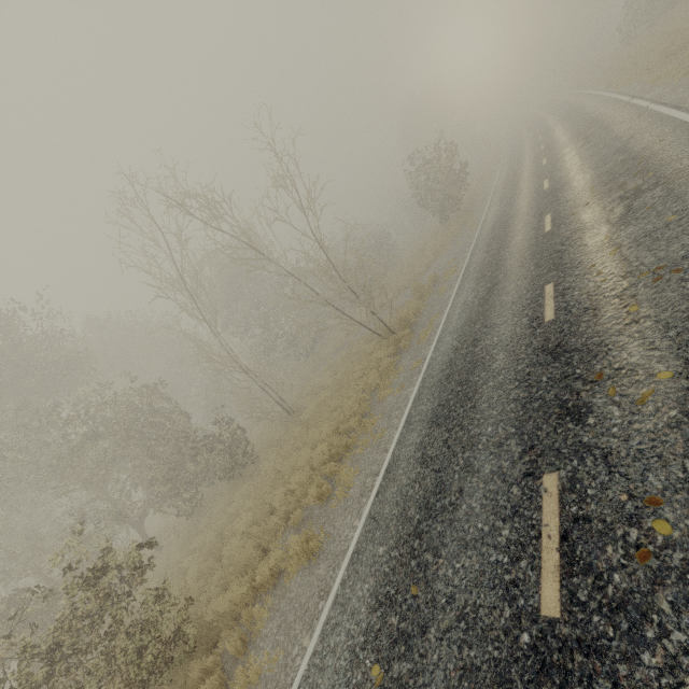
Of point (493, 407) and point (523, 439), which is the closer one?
point (523, 439)

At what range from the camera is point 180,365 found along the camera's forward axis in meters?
30.6

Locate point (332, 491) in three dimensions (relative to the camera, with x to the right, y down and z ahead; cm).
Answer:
(-31, 368, 863)

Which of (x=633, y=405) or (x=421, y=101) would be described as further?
(x=421, y=101)

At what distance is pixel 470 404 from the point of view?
646cm

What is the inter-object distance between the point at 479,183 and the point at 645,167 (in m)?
27.2

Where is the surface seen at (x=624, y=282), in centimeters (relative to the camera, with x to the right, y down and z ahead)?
(468, -103, 575)

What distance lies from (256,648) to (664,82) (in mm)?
22029

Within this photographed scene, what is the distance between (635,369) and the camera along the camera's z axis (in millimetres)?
4320

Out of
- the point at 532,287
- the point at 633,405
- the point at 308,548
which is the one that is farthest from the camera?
the point at 532,287

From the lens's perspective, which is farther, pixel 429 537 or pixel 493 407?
pixel 493 407

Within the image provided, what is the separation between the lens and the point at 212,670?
6.62 meters

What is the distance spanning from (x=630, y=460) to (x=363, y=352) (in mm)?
12106

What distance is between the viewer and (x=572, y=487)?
379cm

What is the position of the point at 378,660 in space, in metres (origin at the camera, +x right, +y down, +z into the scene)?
(0.40, 3.69, 4.03)

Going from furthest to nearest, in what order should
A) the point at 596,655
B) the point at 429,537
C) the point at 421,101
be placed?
the point at 421,101 → the point at 429,537 → the point at 596,655

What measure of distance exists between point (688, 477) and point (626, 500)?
1.75 feet

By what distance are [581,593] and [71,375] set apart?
21607 millimetres

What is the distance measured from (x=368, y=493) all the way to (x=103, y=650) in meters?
6.09

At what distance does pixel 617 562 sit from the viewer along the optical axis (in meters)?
2.99

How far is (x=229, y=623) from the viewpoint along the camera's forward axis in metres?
7.55

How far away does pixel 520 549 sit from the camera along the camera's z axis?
12.2 feet
